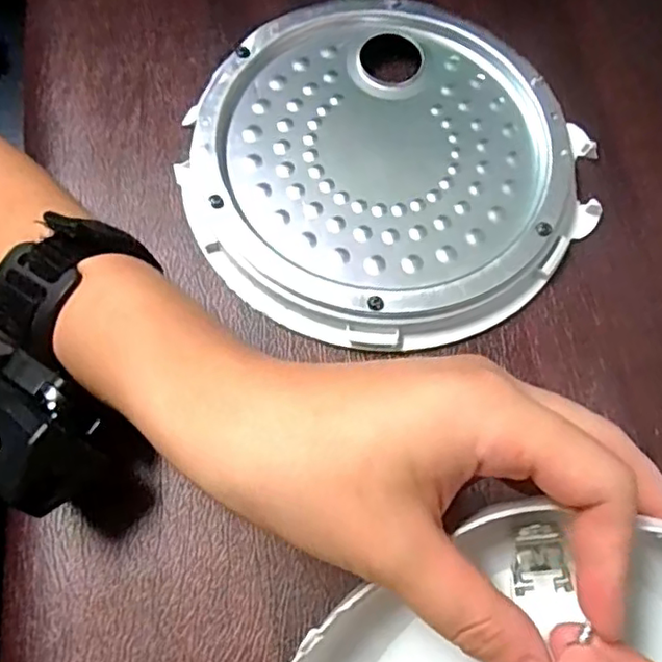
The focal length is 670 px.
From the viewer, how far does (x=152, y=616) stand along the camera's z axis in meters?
0.273

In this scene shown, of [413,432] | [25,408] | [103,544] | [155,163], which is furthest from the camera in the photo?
[155,163]

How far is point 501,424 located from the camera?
17.1 centimetres

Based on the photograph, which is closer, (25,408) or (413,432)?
(413,432)

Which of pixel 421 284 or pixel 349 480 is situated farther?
pixel 421 284

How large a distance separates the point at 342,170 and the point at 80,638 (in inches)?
9.13

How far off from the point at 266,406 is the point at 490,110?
0.234 metres

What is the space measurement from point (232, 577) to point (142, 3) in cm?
32.6

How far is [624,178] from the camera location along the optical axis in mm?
351

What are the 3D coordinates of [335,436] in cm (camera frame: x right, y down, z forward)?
(0.1, 2.8, 17.9)

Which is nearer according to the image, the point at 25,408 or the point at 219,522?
the point at 25,408

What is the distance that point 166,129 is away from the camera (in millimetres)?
354

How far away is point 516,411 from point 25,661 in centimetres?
21.9

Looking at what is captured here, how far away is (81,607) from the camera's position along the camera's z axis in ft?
0.897

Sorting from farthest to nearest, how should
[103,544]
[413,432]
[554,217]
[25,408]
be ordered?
[554,217]
[103,544]
[25,408]
[413,432]

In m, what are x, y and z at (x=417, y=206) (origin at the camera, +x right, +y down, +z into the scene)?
(0.043, -0.061, 0.325)

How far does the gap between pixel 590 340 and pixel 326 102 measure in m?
0.180

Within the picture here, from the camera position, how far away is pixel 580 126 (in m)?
0.358

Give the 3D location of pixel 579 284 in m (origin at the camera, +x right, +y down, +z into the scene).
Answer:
(0.123, -0.023, 0.328)

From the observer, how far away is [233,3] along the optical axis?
15.41 inches

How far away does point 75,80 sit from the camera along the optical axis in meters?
0.368

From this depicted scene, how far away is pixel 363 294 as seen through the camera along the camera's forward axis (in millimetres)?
303

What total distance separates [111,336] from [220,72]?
0.617 feet
